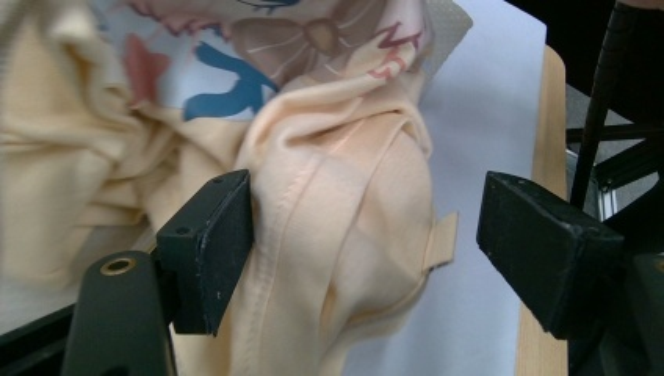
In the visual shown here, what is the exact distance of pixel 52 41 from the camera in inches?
3.15

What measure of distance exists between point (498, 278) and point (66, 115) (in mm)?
199

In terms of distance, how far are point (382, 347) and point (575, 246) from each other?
4.31 inches

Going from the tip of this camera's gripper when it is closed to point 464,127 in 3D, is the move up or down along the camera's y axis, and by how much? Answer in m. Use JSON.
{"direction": "up", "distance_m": 0.042}

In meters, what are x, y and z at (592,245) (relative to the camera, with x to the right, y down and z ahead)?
(0.050, 0.011, 0.065)

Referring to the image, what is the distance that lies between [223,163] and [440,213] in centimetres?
13.2

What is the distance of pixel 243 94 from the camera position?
10.1 cm

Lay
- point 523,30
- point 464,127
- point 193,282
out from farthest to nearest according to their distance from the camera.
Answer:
point 523,30, point 464,127, point 193,282

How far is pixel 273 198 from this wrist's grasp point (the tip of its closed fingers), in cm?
3.6

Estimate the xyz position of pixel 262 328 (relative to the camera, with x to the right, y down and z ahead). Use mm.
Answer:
(-17, 35, 84)

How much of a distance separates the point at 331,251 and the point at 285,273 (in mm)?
13

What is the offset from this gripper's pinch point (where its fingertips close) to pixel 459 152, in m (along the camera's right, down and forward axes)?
(0.070, -0.024, 0.102)

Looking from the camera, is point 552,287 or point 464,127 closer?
point 552,287

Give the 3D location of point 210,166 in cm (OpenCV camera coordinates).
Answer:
(-3.6, -0.6, 10.1)

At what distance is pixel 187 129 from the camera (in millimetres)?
96

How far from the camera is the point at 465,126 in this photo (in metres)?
0.22

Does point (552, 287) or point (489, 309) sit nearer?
point (552, 287)

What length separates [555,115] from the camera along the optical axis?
280mm

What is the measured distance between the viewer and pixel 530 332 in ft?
0.58

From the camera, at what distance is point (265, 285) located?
0.278 feet

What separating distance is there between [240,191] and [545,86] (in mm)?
304

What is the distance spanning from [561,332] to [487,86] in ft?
0.71

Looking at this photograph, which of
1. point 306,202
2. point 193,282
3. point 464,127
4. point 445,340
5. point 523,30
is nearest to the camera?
point 193,282

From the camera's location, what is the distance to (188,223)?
0.07 meters

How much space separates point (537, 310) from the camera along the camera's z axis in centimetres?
7.5

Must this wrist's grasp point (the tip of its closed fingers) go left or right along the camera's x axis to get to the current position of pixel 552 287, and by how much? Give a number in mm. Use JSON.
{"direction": "right", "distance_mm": 36}

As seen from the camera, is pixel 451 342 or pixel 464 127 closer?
pixel 451 342
